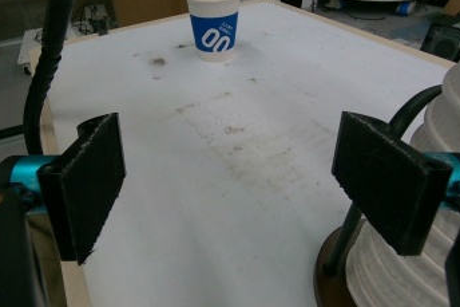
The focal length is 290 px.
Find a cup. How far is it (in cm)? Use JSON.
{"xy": [213, 2], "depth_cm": 38.9}
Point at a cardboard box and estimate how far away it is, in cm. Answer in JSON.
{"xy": [146, 3], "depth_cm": 173.0}
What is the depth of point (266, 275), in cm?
19.7
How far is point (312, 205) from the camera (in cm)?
23.7
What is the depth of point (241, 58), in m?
0.456
